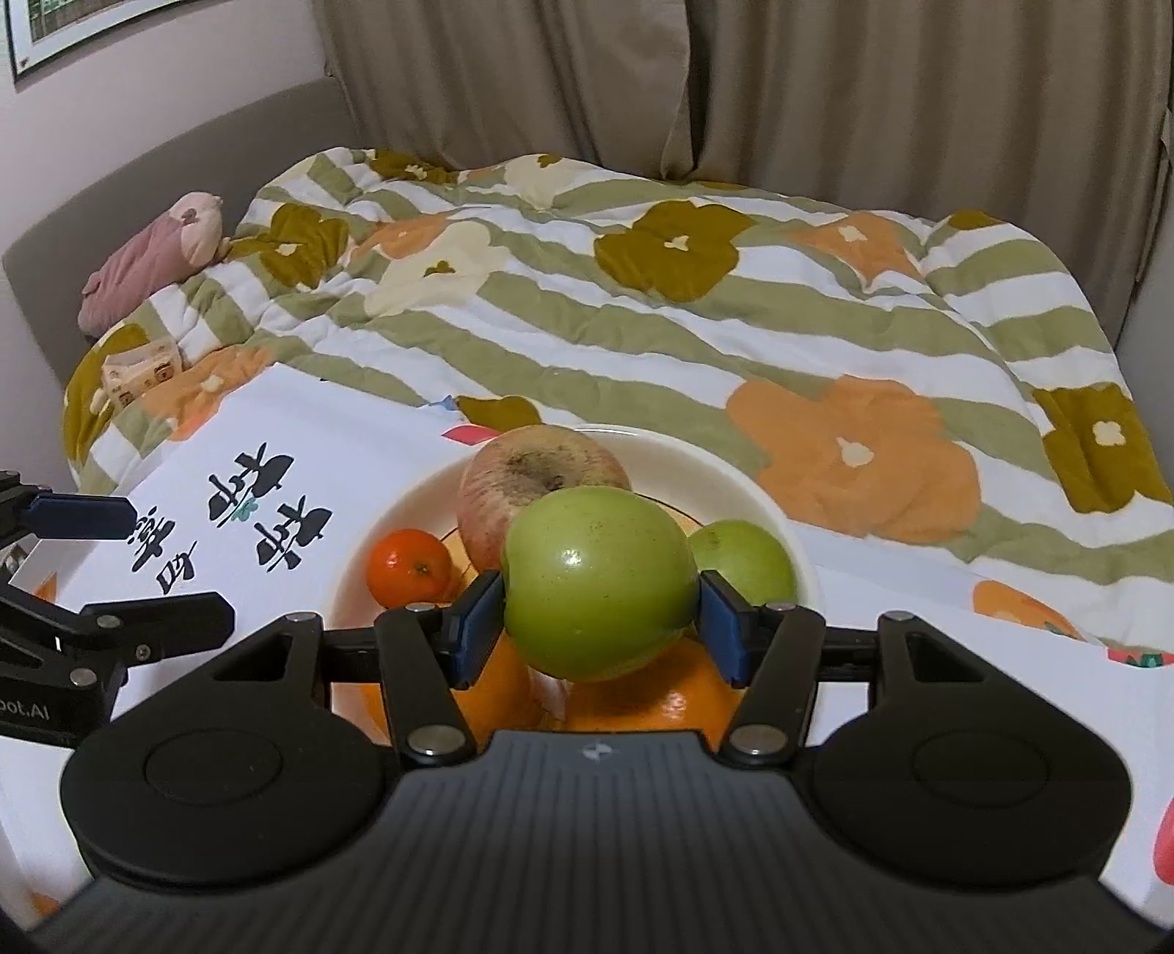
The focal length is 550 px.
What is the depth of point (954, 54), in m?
0.661
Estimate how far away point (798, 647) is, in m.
0.081
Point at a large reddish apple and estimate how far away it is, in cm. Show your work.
Pixel: (514, 470)
Edge pixels: (457, 525), (597, 443)
Apparent size = √((597 − 457)² + (525 − 443)²) = 162 px
Real size ≈ 6.4 cm
Depth = focal length × real size ÷ apparent size = 550 × 6.4 ÷ 162 = 21.7 cm
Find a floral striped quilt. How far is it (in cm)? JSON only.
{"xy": [734, 309], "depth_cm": 69.1}
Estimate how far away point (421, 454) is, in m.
0.320
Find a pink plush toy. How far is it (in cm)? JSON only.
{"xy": [147, 257], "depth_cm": 79.3}
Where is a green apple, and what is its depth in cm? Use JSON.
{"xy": [600, 591], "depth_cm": 11.9}
